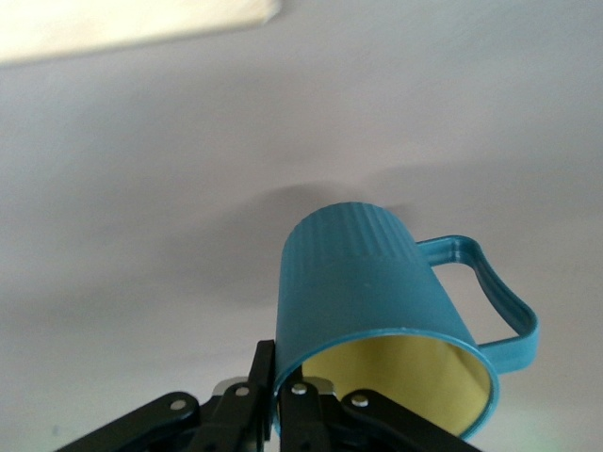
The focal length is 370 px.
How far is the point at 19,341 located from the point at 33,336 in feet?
0.051

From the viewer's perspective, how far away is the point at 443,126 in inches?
9.11

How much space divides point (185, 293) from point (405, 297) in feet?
0.696

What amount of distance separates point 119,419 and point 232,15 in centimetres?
19.6

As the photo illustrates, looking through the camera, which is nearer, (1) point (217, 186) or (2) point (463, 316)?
(1) point (217, 186)

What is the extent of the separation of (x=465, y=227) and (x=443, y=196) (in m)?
0.031

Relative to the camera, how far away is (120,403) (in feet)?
1.167

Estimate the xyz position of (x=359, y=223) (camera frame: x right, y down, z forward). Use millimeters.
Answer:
(27, -2, 181)

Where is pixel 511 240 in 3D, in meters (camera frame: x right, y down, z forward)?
(0.153, 0.010, 0.267)

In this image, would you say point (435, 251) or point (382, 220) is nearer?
point (382, 220)

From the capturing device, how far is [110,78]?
0.719ft

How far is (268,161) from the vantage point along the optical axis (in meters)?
0.245

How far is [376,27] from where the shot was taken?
20.7 centimetres

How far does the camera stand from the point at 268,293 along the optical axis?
29.5 cm

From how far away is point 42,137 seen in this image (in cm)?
23.6

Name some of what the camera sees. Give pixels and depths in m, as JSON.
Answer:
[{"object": "teal ribbed cup", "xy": [377, 292], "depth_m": 0.133}]

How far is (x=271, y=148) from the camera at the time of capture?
0.241 meters

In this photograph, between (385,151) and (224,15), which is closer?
(224,15)
